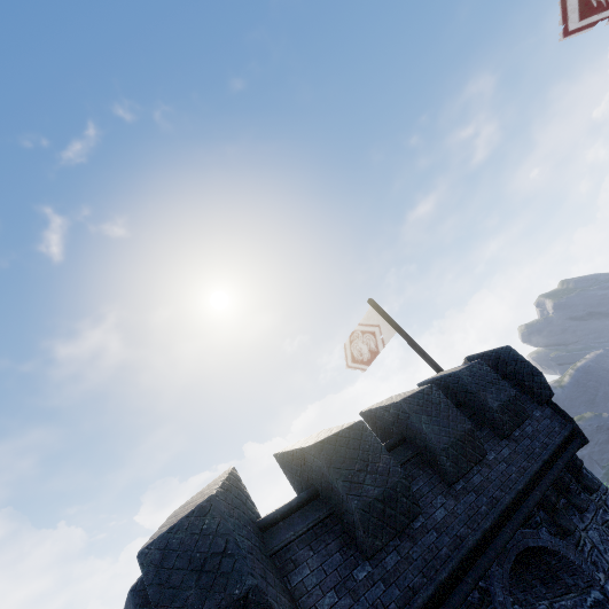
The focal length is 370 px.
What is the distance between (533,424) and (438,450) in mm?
4265

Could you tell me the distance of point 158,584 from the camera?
4.47m

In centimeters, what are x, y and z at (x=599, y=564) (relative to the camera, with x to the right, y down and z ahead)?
(616, 548, 775)

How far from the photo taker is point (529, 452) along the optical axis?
8886 millimetres

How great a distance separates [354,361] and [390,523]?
9.07 m

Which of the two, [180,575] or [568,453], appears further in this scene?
[568,453]

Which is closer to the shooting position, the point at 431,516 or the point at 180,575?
the point at 180,575

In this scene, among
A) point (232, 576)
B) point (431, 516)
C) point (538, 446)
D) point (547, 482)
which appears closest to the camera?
point (232, 576)

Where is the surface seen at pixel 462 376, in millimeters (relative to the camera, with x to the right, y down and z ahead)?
(3946, 1843, 9342)

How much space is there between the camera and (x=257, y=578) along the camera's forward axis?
14.1ft

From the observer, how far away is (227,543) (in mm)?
4489

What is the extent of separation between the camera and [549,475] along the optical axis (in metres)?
8.67

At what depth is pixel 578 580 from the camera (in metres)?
7.55

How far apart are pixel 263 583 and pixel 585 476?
9.37 m

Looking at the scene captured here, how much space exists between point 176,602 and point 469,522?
17.2ft

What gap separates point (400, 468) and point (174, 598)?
398 cm

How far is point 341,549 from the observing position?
5459 mm

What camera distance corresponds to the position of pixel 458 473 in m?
7.12

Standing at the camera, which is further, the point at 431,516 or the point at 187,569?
the point at 431,516

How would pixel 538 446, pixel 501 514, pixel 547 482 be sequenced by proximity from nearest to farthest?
pixel 501 514 < pixel 547 482 < pixel 538 446

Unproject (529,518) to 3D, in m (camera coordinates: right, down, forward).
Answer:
(4.84, 4.66, 7.97)

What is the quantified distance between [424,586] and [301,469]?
2520mm

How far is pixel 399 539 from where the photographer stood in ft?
19.5
